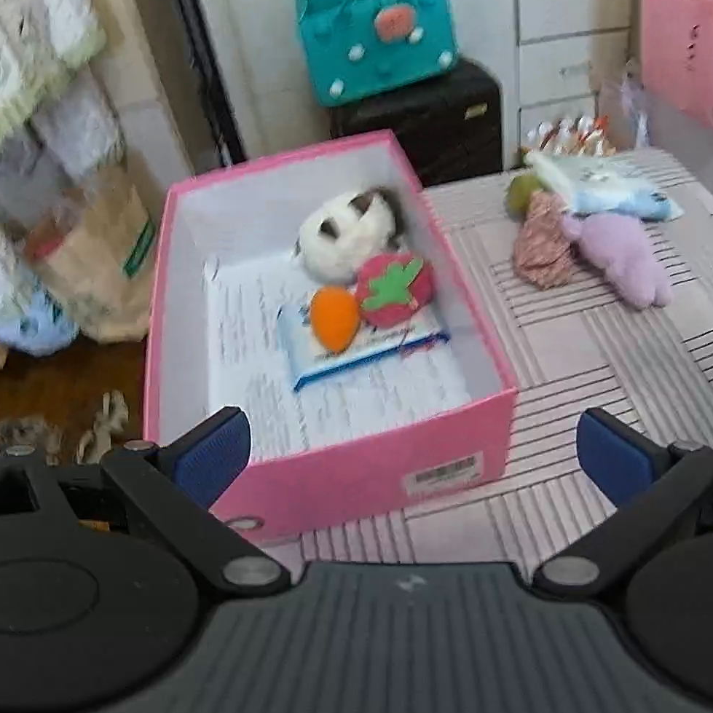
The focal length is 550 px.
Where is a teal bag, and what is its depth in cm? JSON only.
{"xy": [376, 36], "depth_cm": 93.9}
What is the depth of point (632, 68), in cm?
126.1
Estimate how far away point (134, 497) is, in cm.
7.8
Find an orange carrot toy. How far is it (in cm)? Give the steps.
Position in the image: (333, 320)
Edge pixels: (328, 285), (342, 352)
Size in the image = √((342 - 328)² + (352 - 285)²) = 68 px
Real size ≈ 5.1 cm
Distance from the camera = focal length · real size / size in the image = 550 · 5.1 / 68 = 41.2 cm
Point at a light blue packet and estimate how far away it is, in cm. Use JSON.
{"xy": [606, 188], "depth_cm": 48.3}
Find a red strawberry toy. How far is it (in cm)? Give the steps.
Position in the image: (395, 292)
Edge pixels: (383, 252), (406, 321)
Size in the image = √((406 - 383)² + (321 - 252)²) = 73 px
Real size ≈ 5.8 cm
Distance from the camera = focal length · real size / size in the image = 550 · 5.8 / 73 = 43.7 cm
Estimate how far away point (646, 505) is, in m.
0.08
